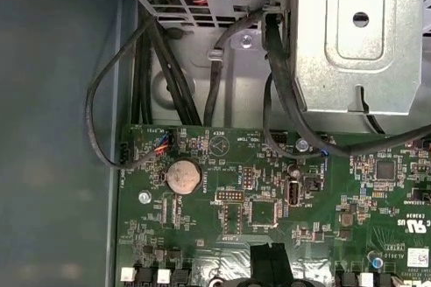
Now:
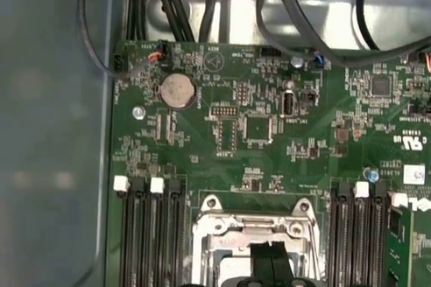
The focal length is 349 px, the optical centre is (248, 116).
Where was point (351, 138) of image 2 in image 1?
[356, 222]
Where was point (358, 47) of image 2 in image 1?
[362, 130]
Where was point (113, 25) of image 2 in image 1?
[119, 111]
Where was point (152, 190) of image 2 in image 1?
[159, 281]
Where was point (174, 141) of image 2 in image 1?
[180, 225]
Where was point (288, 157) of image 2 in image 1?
[293, 240]
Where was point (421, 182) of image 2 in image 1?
[425, 265]
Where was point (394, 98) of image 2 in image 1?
[398, 181]
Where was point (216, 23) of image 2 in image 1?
[221, 100]
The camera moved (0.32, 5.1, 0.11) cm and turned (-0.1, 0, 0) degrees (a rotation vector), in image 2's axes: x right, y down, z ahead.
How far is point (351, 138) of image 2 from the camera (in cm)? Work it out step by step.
In image 1: (356, 222)
Lens distortion: small
Without the rotation = (356, 222) rotated by (0.1, 0, 0) degrees = (356, 221)
Parallax in y = 221 - 138 = 83 px
Pixels from centre = 221 - 116 = 105 px
Depth = (focal length * move down - pixels from centre * move ahead) / parallax = (349 * 5.1 - 105 * 0.11) / 83 = (1779.9 - 11.55) / 83 = 1768.35 / 83 = 21.3 cm
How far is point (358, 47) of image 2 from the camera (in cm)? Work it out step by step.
In image 1: (362, 130)
Lens distortion: small
Without the rotation = (362, 130) rotated by (0.1, 0, 0) degrees = (362, 129)
Parallax in y = 129 - 47 = 82 px
Pixels from centre = 129 - 116 = 13 px
Depth = (focal length * move down - pixels from centre * move ahead) / parallax = (349 * 5.1 - 13 * 0.11) / 82 = (1779.9 - 1.43) / 82 = 1778.47 / 82 = 21.7 cm
